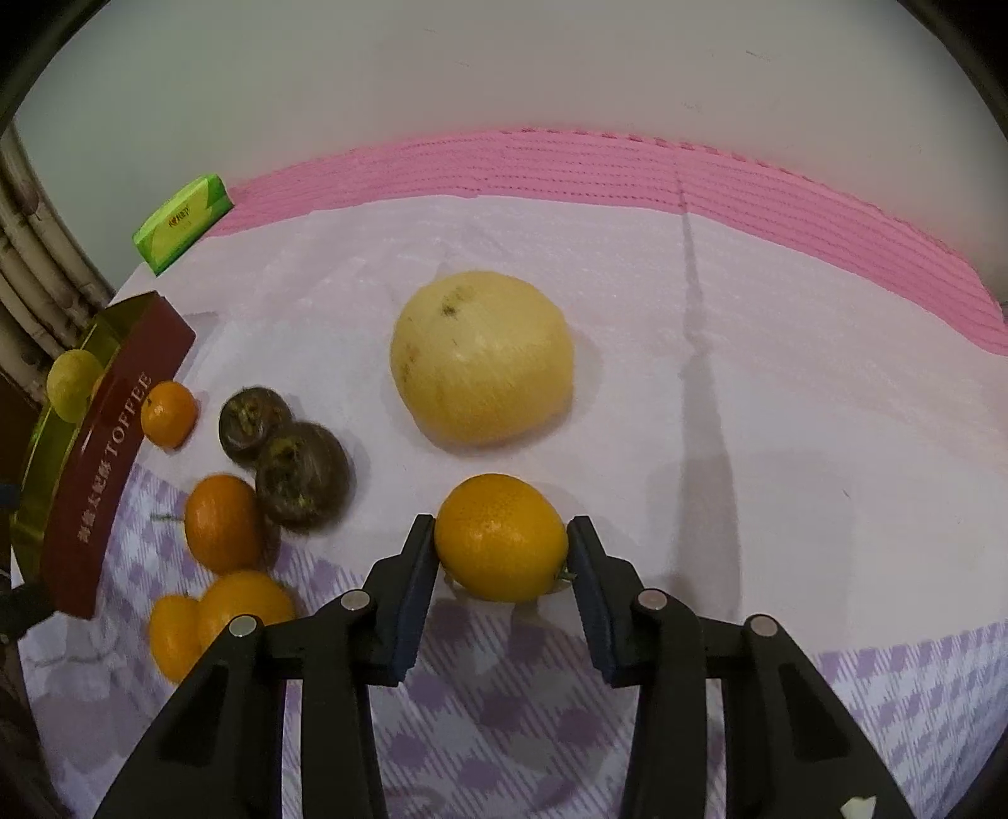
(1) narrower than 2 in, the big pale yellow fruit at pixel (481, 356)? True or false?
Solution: False
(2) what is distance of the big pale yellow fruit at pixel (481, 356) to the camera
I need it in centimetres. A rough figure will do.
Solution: 12
